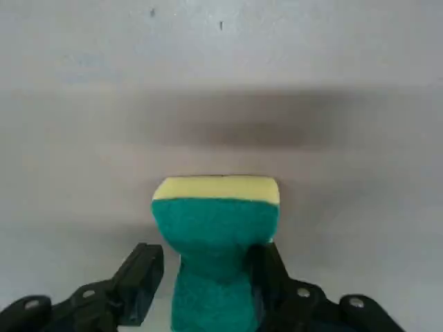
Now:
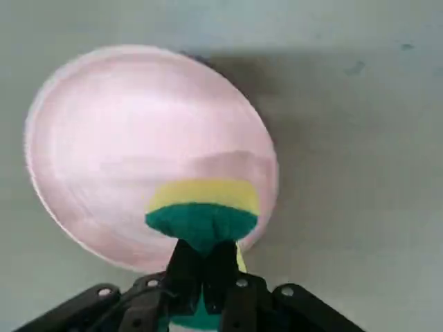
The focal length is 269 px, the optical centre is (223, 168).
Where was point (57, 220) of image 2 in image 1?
out of view
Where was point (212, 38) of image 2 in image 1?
out of view
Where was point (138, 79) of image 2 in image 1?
out of view
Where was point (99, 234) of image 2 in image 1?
out of view
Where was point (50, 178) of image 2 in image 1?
out of view
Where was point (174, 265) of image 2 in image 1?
on the gripper
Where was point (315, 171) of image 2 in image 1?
out of view
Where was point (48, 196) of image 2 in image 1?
out of view
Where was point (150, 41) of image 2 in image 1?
out of view
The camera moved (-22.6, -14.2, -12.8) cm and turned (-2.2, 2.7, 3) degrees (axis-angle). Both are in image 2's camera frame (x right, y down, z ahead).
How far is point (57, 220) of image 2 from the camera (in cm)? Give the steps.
Match in image 1: out of view, so can't triangulate
Estimated depth ~ 23.8 cm
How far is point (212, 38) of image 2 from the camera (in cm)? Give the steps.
Match in image 1: out of view, so can't triangulate
Estimated depth ~ 19.1 cm
